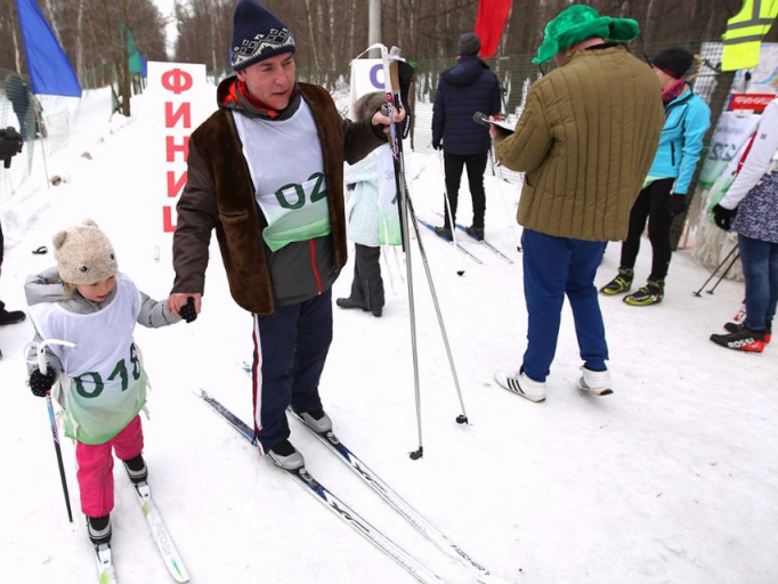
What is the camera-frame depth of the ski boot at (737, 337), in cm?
350.2
